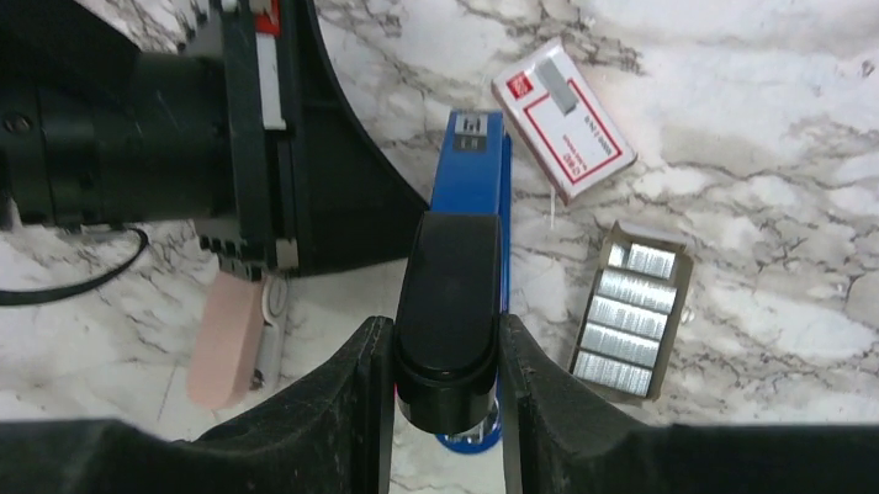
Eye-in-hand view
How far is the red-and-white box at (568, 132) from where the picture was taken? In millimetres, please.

I'd say 243mm.

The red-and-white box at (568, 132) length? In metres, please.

0.066m end to end.

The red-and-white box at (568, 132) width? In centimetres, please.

The red-and-white box at (568, 132): about 3.8cm.

